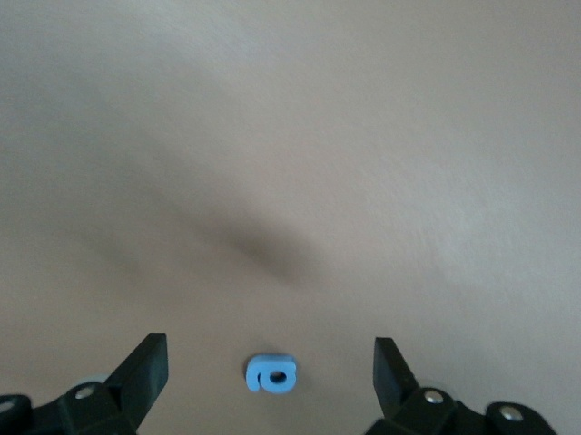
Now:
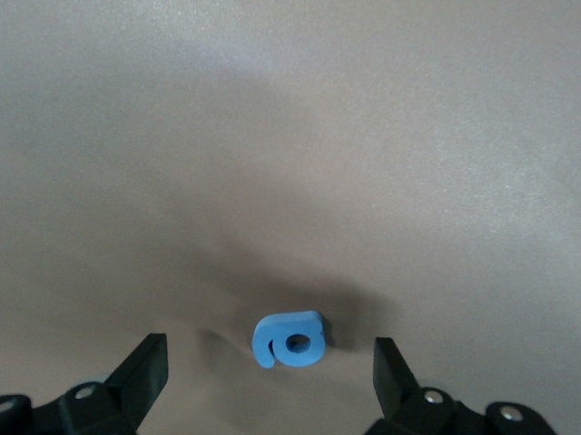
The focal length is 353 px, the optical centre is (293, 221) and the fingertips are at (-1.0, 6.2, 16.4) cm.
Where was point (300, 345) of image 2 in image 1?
[279, 379]
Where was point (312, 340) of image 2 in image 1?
[288, 376]
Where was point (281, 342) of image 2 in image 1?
[266, 375]
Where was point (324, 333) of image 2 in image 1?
[297, 372]
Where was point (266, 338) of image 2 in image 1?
[256, 371]
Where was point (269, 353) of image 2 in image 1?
[256, 382]
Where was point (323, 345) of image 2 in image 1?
[294, 380]
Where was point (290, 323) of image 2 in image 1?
[274, 363]
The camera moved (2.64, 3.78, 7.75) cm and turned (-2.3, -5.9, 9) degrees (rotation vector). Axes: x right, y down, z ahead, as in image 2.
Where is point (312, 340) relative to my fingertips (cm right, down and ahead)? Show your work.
Match in image 1: (288, 376)
Lens distortion: small
Corrected for the turn = (288, 376) rotated by (2.3, 5.9, -9) degrees = (347, 357)
Shift in x = 347 − 312 = 35 px
Pixels from centre = 347 − 293 = 54 px
Depth = (focal length × move right − pixels from centre × move ahead) / shift = (353 × 2.64 − 54 × 7.75) / 35 = (931.92 − 418.5) / 35 = 513.42 / 35 = 14.7 cm
Right of the camera = (x − centre x) × depth / focal length = (312 − 293) × 14.7 / 353 = 0.8 cm
Down from the camera = (y − centre y) × depth / focal length = (340 − 221) × 14.7 / 353 = 5.0 cm
From the fingertips = (right, down, depth) − fingertips = (0.8, 5.0, 14.7) − (-1.0, 6.2, 16.4) = (1.8, -1.2, -1.7) cm
Between the fingers? maybe
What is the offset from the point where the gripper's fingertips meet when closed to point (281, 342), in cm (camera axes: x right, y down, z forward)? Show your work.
Match in image 1: (266, 375)
Lens distortion: small
Corrected for the turn = (266, 375) rotated by (2.3, 5.9, -9) degrees = (325, 358)
Shift in x = 325 − 281 = 44 px
Pixels from centre = 325 − 293 = 32 px
Depth = (focal length × move right − pixels from centre × move ahead) / shift = (353 × 2.64 − 32 × 7.75) / 44 = (931.92 − 248) / 44 = 683.92 / 44 = 15.5 cm
Right of the camera = (x − centre x) × depth / focal length = (281 − 293) × 15.5 / 353 = -0.5 cm
Down from the camera = (y − centre y) × depth / focal length = (342 − 221) × 15.5 / 353 = 5.3 cm
From the fingertips = (right, down, depth) − fingertips = (-0.5, 5.3, 15.5) − (-1.0, 6.2, 16.4) = (0.5, -0.9, -0.9) cm
Between the fingers? yes
